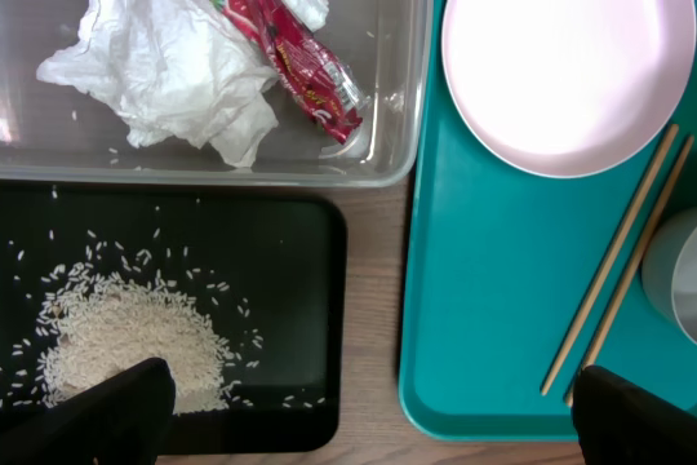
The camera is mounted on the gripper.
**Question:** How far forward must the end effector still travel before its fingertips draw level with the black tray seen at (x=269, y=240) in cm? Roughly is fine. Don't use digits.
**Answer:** twenty-one centimetres

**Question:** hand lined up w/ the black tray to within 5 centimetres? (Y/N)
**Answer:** N

